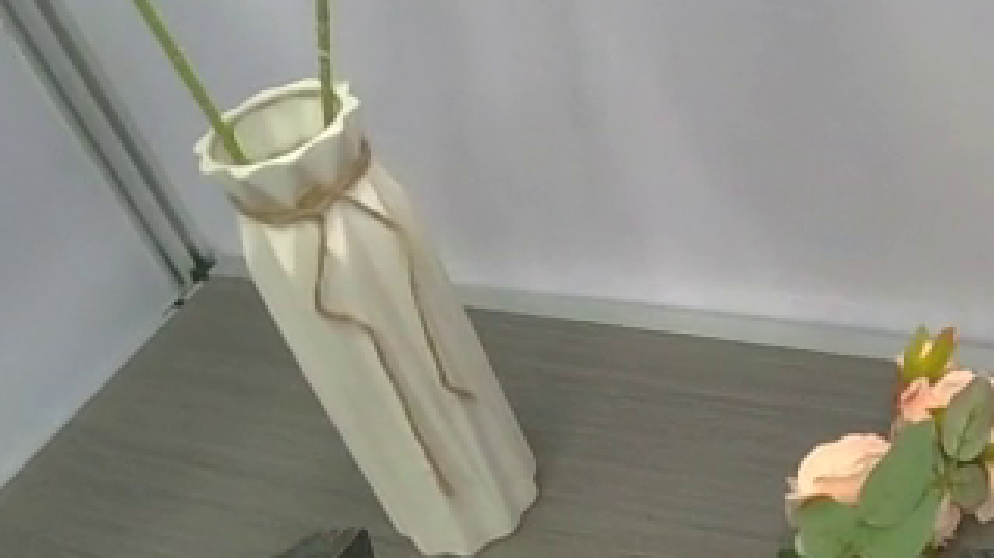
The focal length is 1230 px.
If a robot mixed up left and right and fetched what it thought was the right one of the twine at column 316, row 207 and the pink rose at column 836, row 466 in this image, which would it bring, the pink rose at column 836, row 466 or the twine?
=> the twine
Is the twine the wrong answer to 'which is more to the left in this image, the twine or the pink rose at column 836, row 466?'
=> no
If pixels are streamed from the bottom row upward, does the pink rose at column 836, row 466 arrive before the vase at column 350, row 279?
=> yes
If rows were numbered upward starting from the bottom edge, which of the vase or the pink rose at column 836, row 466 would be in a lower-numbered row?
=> the pink rose
